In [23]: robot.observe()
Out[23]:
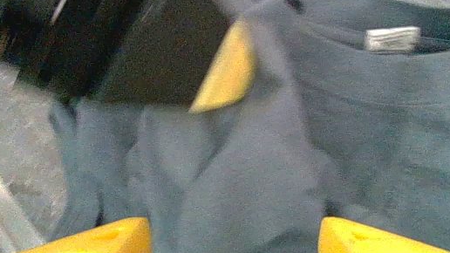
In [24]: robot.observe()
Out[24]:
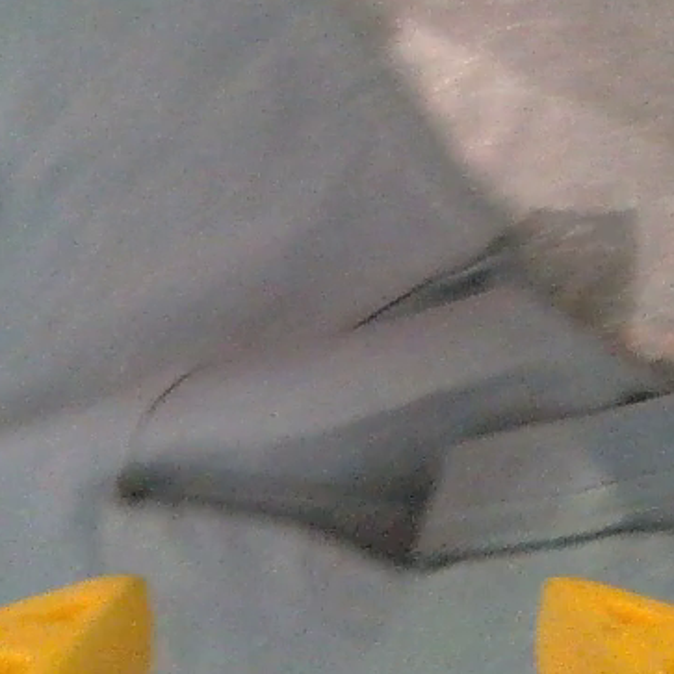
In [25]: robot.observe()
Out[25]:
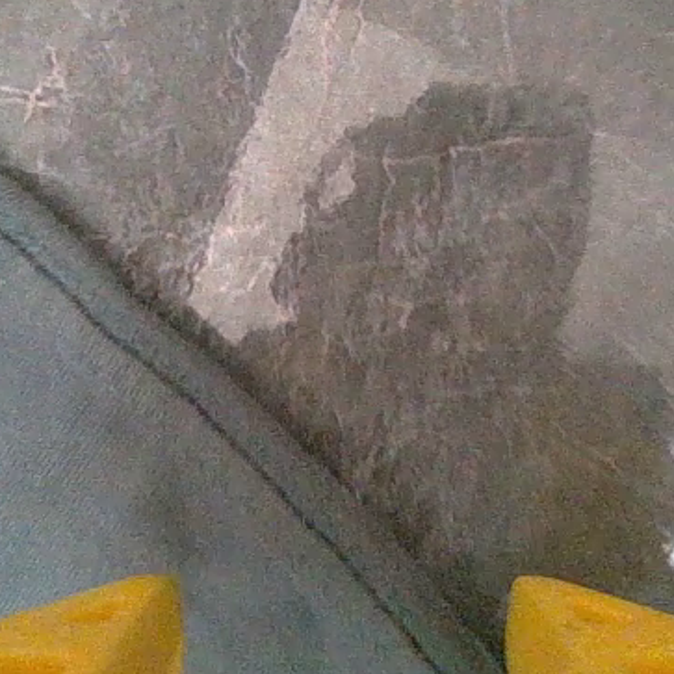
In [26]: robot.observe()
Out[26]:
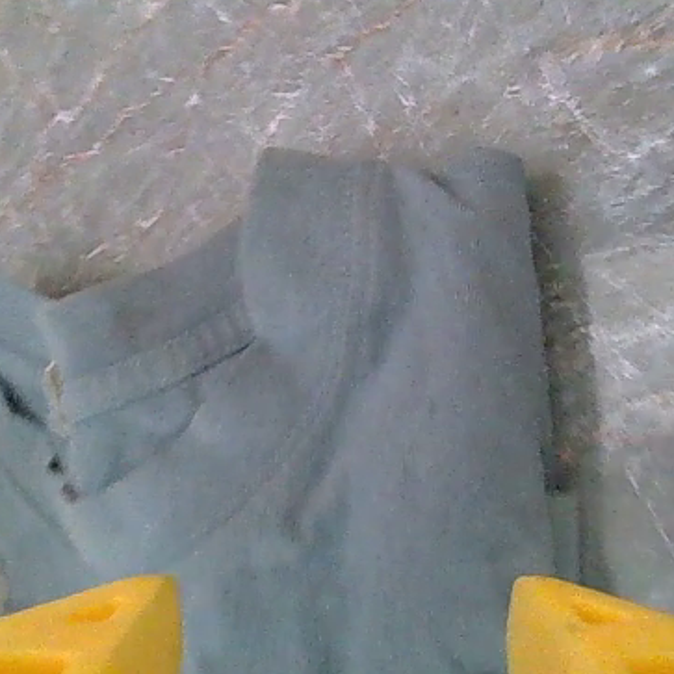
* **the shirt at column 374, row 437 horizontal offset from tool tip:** right: 0.6 cm
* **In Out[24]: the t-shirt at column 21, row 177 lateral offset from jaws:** left: 8.5 cm
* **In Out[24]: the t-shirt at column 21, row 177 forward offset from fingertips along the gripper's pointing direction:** 12.1 cm
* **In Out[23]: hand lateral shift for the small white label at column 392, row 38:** right: 9.1 cm
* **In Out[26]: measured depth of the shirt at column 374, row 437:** 16.2 cm
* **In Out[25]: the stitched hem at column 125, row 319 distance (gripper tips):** 4.8 cm
